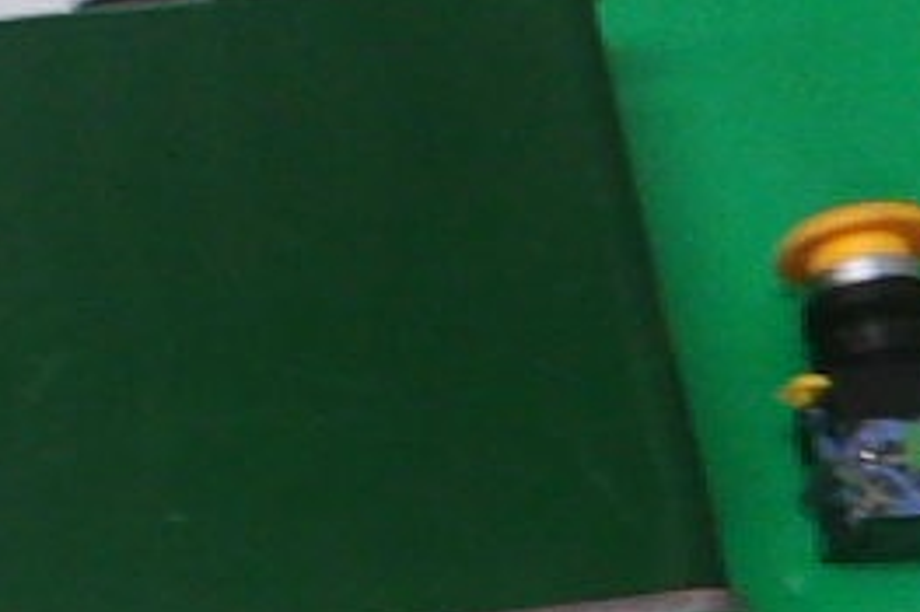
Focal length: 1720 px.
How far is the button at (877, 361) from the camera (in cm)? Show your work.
Physical size ≈ 8.0 cm
Opposite edges: (847, 208), (918, 562)
Size in the image = √((918 − 847)² + (562 − 208)²) = 361 px
Depth = focal length × physical size ÷ size in the image = 1720 × 8.0 ÷ 361 = 38.1 cm
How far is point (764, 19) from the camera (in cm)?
45.0
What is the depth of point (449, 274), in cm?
33.7
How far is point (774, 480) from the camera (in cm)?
39.5
